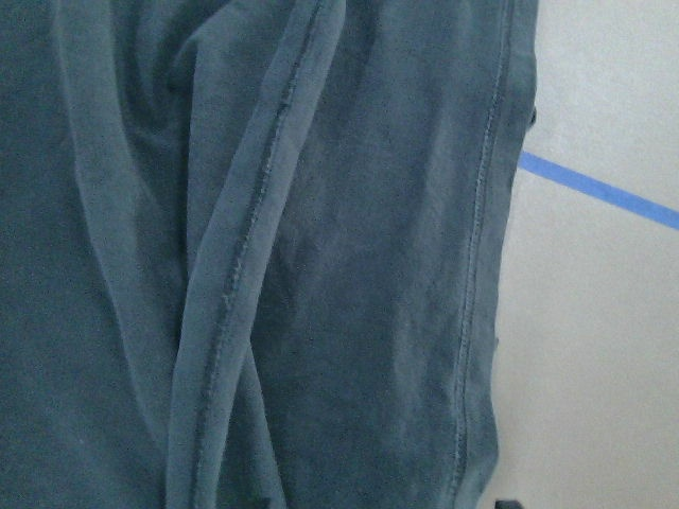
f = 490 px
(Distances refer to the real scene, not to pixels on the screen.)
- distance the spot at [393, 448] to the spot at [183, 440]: 9 cm
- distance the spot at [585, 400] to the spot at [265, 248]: 17 cm
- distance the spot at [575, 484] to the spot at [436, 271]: 11 cm
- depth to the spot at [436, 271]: 24 cm
